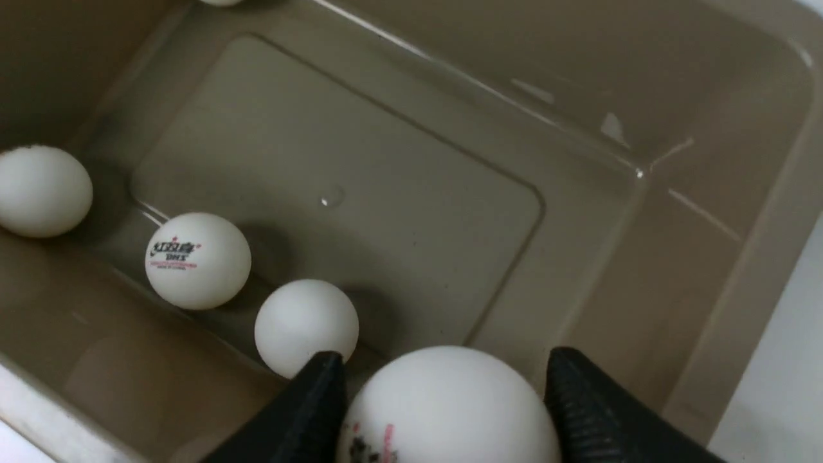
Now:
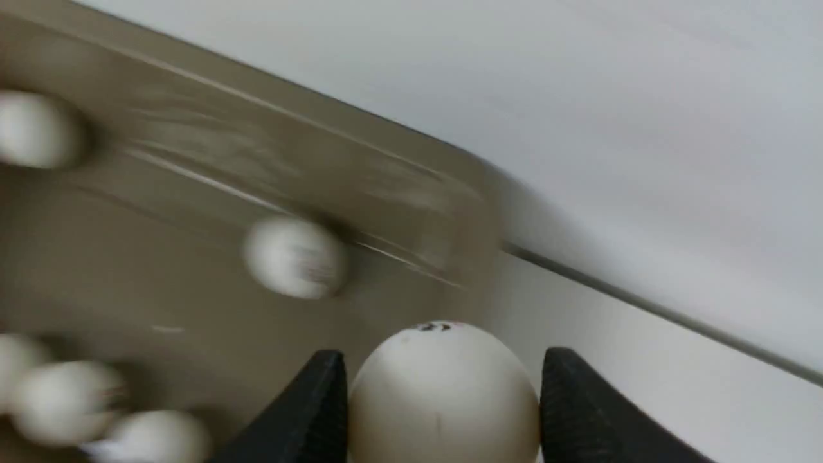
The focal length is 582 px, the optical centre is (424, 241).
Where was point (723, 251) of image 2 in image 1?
out of view
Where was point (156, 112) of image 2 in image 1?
out of view
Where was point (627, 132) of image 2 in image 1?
out of view
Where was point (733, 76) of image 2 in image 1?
out of view
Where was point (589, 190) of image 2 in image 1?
out of view
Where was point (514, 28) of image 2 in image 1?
out of view
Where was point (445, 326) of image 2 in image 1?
moved
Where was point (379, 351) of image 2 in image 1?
moved
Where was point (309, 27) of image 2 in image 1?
out of view
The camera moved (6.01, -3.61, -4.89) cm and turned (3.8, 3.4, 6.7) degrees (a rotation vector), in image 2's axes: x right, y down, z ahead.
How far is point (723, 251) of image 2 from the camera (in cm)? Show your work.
Same point in image 1: out of view, so can't triangulate
Depth by eye ≈ 24.7 cm
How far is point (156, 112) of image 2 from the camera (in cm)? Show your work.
Same point in image 1: out of view, so can't triangulate
Depth by eye ≈ 29.7 cm
